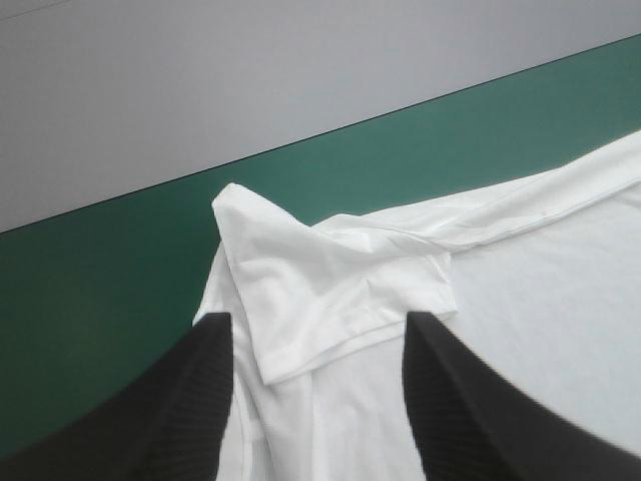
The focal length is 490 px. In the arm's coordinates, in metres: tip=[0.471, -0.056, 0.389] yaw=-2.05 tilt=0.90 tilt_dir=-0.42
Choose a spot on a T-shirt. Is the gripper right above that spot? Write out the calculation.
T-shirt: at (526, 265)
Spot straight below the gripper: (350, 460)
Offset right in the picture ≈ 0.170 m
Offset up in the picture ≈ 0.158 m
Picture right, in the arm's axes = (cos(yaw), sin(yaw)) = (cos(-2.05), sin(-2.05)) = (-0.461, -0.887)
Picture up, in the arm's axes = (-sin(yaw), cos(yaw)) = (0.887, -0.461)
Move = offset right × picture right + offset up × picture up = 0.170 × (-0.461, -0.887) + 0.158 × (0.887, -0.461) = (0.062, -0.224) m
Target = tip + move = (0.471, -0.056) + (0.062, -0.224) = (0.533, -0.280) m
Distance to move = √(0.062² + (-0.224)²) = 0.232 m
Lined up (within 0.02 m)? 0.232 ≥ 0.02, so no
